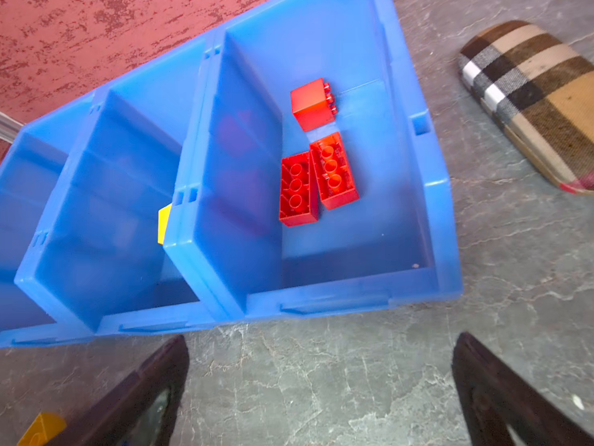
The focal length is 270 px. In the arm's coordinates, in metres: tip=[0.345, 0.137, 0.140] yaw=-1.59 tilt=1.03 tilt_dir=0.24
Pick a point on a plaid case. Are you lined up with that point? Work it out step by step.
Plaid case: at (587, 133)
Where the gripper would land if it went straight down: (383, 355)
Offset right in the picture ≈ 0.154 m
Offset up in the picture ≈ 0.117 m
Picture right, in the arm's axes = (cos(yaw), sin(yaw)) = (cos(-1.59), sin(-1.59)) = (-0.019, -1.000)
Picture up, in the arm's axes = (-sin(yaw), cos(yaw)) = (1.000, -0.019)
Move = offset right × picture right + offset up × picture up = 0.154 × (-0.019, -1.000) + 0.117 × (1.000, -0.019) = (0.114, -0.156) m
Target = tip + move = (0.345, 0.137) + (0.114, -0.156) = (0.459, -0.019) m
Length of the move = √(0.114² + (-0.156)²) = 0.193 m
Lined up (within 0.02 m)? 0.193 ≥ 0.02, so no
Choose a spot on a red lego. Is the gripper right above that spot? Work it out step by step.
Red lego: at (314, 109)
Where the gripper would land if it went straight down: (383, 355)
Offset right in the picture ≈ -0.038 m
Offset up in the picture ≈ 0.210 m
Picture right, in the arm's axes = (cos(yaw), sin(yaw)) = (cos(-1.59), sin(-1.59)) = (-0.019, -1.000)
Picture up, in the arm's axes = (-sin(yaw), cos(yaw)) = (1.000, -0.019)
Move = offset right × picture right + offset up × picture up = -0.038 × (-0.019, -1.000) + 0.210 × (1.000, -0.019) = (0.211, 0.034) m
Target = tip + move = (0.345, 0.137) + (0.211, 0.034) = (0.556, 0.171) m
Length of the move = √(0.211² + 0.034²) = 0.214 m
Lined up (within 0.02 m)? 0.214 ≥ 0.02, so no
